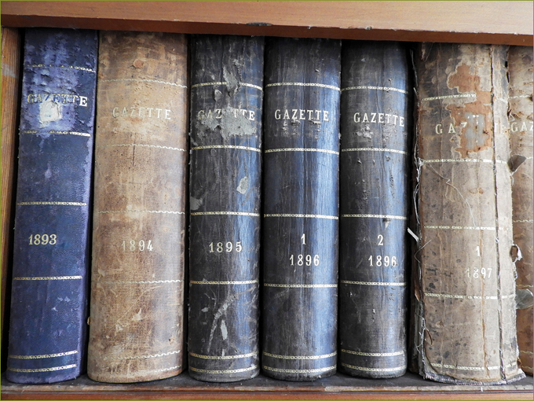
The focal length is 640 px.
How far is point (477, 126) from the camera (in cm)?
59.4
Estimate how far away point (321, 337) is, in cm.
58.2
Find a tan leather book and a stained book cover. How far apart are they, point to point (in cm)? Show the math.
Tan leather book: at (140, 208), depth ~ 57.8 cm
Stained book cover: at (53, 207), depth ~ 57.3 cm
Offset in the image plane ~ 7.6 cm
Depth offset = 57.8 - 57.3 = 0.5 cm
Distance = sqrt(offset in the image plane**2 + depth offset**2) = sqrt(7.6**2 + 0.5**2) = 7.6 cm
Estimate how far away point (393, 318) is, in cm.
59.1
